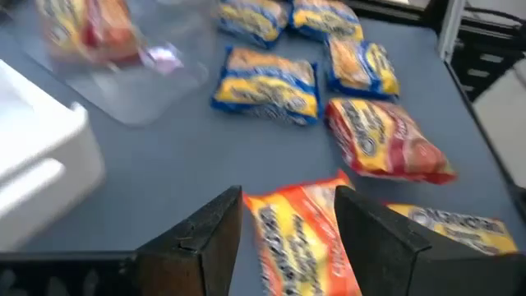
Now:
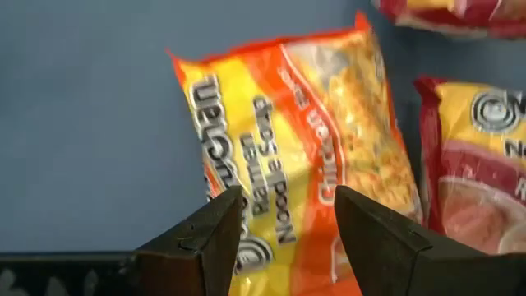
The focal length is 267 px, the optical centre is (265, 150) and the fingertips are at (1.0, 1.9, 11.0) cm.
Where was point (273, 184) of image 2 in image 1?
[309, 264]
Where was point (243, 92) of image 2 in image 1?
[286, 212]
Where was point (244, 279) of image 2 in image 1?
out of view
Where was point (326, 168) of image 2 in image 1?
[336, 255]
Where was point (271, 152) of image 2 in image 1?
[305, 245]
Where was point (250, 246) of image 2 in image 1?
out of view
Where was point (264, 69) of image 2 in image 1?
[295, 200]
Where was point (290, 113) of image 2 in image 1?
[312, 224]
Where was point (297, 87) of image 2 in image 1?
[314, 209]
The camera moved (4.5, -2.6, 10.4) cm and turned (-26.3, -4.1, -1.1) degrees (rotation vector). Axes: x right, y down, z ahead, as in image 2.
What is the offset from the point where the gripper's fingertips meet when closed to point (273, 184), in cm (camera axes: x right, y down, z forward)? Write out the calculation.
Match in image 1: (309, 264)
Lens distortion: small
Corrected for the turn = (309, 264) rotated by (26.3, 4.1, 1.1) degrees = (324, 137)
Parallax in x = 324 - 273 = 51 px
Pixels from centre = 324 - 265 = 59 px
Depth = (focal length * move right - pixels from centre * move ahead) / parallax = (267 * 4.5 - 59 * 10.4) / 51 = (1201.5 - 613.6) / 51 = 587.9 / 51 = 11.5 cm
Right of the camera = (x - centre x) * depth / focal length = (273 - 265) * 11.5 / 267 = 0.3 cm
Down from the camera = (y - centre y) * depth / focal length = (184 - 150) * 11.5 / 267 = 1.5 cm
From the fingertips = (right, down, depth) - fingertips = (0.3, 1.5, 11.5) - (1.0, 1.9, 11.0) = (-0.7, -0.4, 0.5) cm
If I closed now, would that point be between the fingertips? maybe
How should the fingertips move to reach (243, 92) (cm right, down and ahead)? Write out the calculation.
Match in image 1: (286, 212)
Lens distortion: small
Corrected for the turn = (286, 212) rotated by (26.3, 4.1, 1.1) degrees = (306, 88)
Parallax in x = 306 - 243 = 63 px
Pixels from centre = 306 - 265 = 41 px
Depth = (focal length * move right - pixels from centre * move ahead) / parallax = (267 * 4.5 - 41 * 10.4) / 63 = (1201.5 - 426.4) / 63 = 775.1 / 63 = 12.3 cm
Right of the camera = (x - centre x) * depth / focal length = (243 - 265) * 12.3 / 267 = -1.0 cm
Down from the camera = (y - centre y) * depth / focal length = (92 - 150) * 12.3 / 267 = -2.7 cm
From the fingertips = (right, down, depth) - fingertips = (-1.0, -2.7, 12.3) - (1.0, 1.9, 11.0) = (-2.0, -4.6, 1.3) cm
If I closed now, would that point be between the fingertips? no
